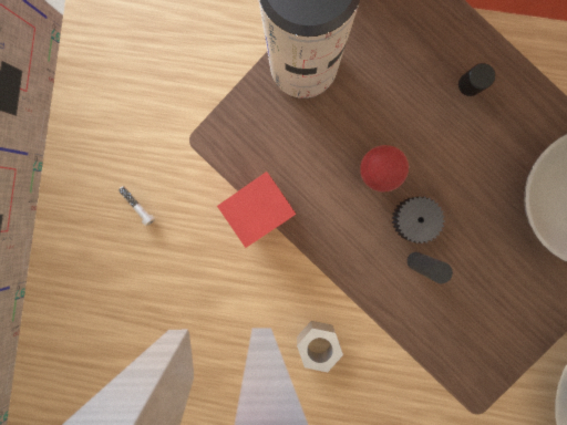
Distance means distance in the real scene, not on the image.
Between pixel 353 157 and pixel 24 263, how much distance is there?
51.1cm

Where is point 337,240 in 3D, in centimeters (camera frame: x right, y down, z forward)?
(5.4, 2.8, 31.5)

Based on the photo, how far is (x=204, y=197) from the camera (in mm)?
319

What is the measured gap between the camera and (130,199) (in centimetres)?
31.1

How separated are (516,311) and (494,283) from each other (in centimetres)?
3.5

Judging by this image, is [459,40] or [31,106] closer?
[459,40]

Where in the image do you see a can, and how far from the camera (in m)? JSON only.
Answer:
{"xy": [306, 42], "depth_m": 0.203}

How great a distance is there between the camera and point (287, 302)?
12.53 inches

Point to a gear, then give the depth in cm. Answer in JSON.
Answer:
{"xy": [424, 221], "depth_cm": 29.5}

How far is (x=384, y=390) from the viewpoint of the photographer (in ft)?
1.04

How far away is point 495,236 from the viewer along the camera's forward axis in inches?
12.19

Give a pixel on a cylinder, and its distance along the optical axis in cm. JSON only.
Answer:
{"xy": [430, 267], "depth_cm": 26.1}

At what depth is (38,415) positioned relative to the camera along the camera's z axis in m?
0.33

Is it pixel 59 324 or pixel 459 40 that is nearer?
pixel 459 40

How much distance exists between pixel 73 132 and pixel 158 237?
0.14 meters

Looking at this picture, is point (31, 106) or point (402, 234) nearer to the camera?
point (402, 234)

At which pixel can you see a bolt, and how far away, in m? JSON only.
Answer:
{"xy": [136, 207], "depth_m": 0.311}

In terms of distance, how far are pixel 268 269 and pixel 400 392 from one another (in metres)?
0.18

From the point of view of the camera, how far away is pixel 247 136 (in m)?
0.32

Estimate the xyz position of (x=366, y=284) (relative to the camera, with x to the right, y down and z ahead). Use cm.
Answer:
(8.3, 7.3, 31.5)

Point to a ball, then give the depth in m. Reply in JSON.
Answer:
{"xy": [384, 168], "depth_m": 0.270}

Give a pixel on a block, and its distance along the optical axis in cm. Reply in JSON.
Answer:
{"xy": [256, 209], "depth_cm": 25.8}

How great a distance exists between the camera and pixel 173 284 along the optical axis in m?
0.32
